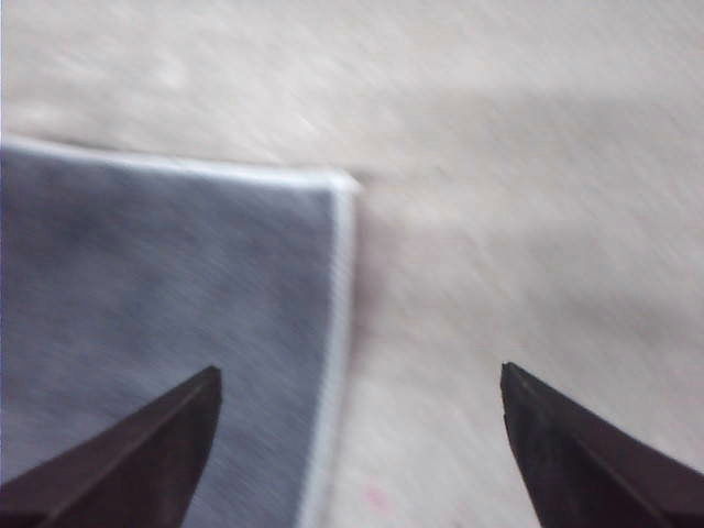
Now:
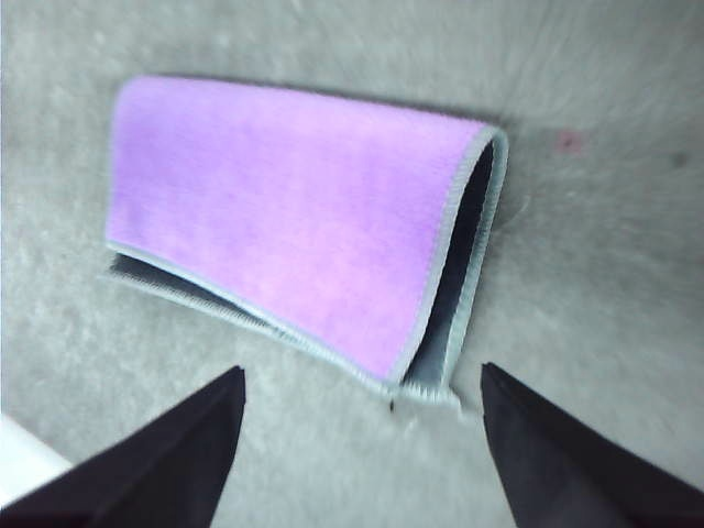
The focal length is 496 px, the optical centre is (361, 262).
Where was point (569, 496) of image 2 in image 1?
on the gripper
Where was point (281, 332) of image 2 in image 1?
out of view
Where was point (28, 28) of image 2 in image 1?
out of view
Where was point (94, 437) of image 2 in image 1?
out of view
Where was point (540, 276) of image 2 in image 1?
out of view
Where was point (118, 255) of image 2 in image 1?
out of view
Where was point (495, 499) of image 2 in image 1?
out of view
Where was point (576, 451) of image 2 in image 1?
on the gripper
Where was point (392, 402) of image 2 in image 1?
out of view
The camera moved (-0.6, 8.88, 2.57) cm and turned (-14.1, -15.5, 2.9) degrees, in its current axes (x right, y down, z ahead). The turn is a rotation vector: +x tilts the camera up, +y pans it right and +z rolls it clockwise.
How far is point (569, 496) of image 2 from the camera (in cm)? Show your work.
Match in image 1: it moves with the camera, so can't triangulate
Estimated depth ≈ 8.2 cm
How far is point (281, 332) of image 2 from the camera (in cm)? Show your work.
Match in image 1: out of view, so can't triangulate
Estimated depth ≈ 26.0 cm
